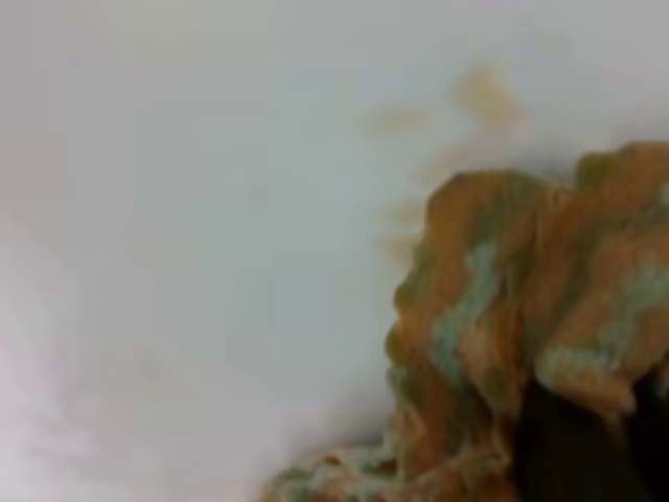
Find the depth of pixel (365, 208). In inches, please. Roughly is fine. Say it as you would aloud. Five inches
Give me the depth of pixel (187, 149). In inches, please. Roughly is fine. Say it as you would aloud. Five inches
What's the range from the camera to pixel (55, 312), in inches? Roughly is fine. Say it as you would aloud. Five inches
